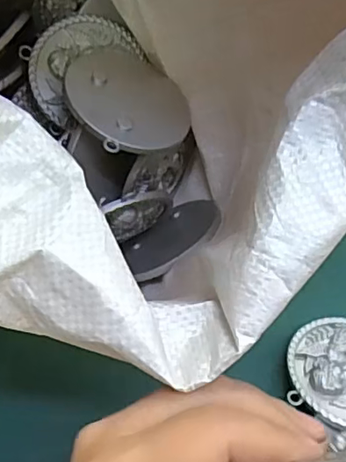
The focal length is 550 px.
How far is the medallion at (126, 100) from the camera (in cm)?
31.1
